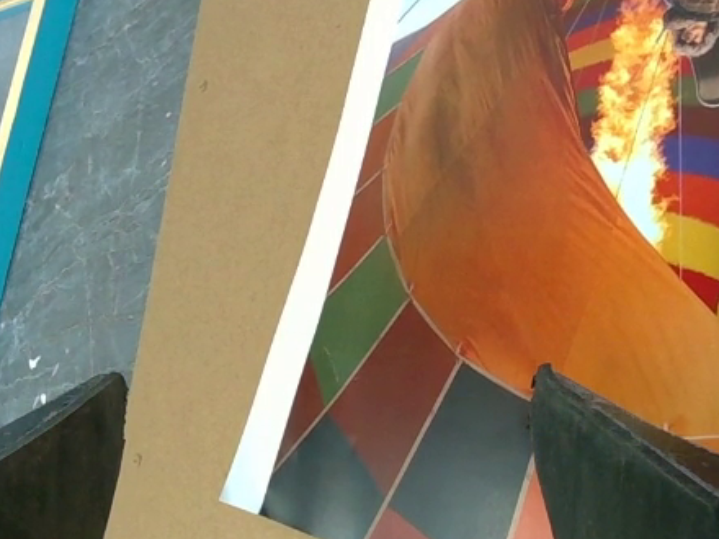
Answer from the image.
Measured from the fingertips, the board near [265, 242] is 15.6 centimetres away.
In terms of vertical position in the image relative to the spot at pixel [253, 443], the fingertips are further up.
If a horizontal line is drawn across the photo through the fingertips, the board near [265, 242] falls above it.
